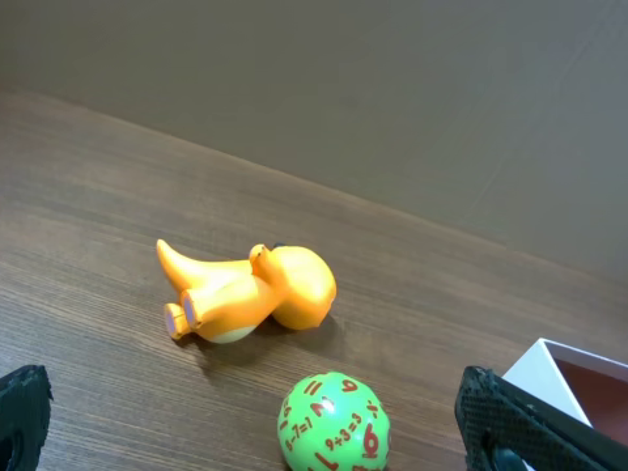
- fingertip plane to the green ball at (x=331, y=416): 9cm.
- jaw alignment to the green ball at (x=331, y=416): 4cm right, 12cm down.
